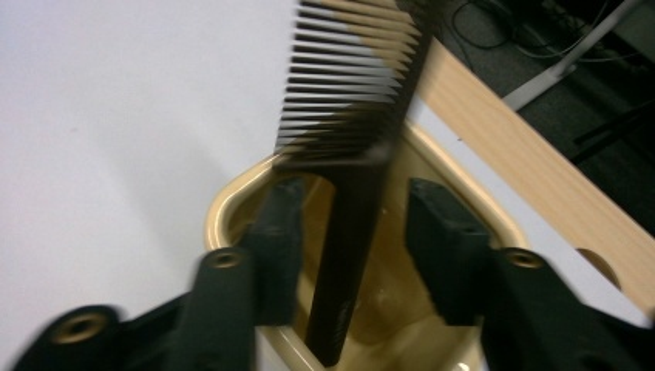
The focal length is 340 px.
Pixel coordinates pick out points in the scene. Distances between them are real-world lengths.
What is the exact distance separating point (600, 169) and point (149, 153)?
1.424 metres

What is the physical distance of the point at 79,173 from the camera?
0.199 metres

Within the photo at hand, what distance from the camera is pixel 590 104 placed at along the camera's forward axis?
132.3 centimetres

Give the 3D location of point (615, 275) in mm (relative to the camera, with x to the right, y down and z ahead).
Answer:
(229, 72, 264)

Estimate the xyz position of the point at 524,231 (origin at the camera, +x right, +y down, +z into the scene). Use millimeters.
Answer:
(141, 33, 239)

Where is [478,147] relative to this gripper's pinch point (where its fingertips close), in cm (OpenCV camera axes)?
(12.4, -3.9, 18.2)

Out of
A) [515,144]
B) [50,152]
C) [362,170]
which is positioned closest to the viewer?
[362,170]

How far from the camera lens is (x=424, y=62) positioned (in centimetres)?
8.3

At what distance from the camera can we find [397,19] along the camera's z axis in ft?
0.256

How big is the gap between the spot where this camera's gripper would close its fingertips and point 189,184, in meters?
0.135

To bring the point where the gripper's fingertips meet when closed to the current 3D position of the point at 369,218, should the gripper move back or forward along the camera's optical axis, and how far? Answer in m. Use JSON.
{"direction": "back", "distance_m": 0.024}

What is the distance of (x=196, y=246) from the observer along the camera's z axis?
0.632 feet

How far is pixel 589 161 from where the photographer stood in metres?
1.169

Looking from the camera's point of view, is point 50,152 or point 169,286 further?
point 50,152

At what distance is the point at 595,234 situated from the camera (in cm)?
27.8

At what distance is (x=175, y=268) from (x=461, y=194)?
0.155 m

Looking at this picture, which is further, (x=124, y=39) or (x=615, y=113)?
(x=615, y=113)

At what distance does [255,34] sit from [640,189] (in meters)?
1.444

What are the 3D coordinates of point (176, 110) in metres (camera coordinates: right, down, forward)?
(-0.103, -0.051, 0.230)

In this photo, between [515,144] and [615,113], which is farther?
[615,113]

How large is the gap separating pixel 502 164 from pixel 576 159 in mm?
798

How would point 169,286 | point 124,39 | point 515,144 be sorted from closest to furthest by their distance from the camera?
point 169,286, point 124,39, point 515,144

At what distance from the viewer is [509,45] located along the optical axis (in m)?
1.406

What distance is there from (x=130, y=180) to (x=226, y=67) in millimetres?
110

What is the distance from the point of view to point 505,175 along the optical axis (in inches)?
11.32

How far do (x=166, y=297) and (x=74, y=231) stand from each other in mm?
64

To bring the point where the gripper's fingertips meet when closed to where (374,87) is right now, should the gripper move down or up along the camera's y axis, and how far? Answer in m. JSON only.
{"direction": "up", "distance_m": 0.032}
